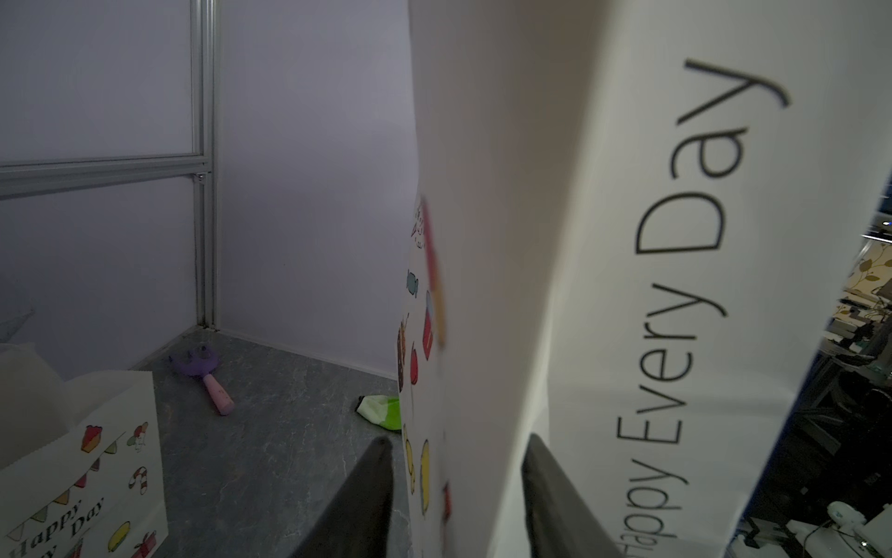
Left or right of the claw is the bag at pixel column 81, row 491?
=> left
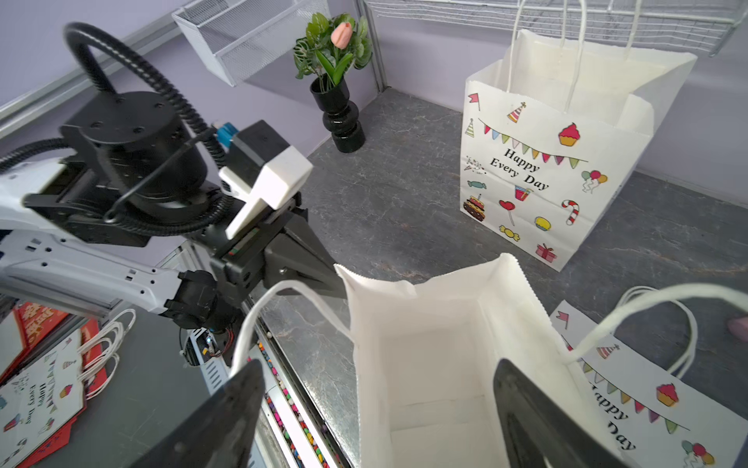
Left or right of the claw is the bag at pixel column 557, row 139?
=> right
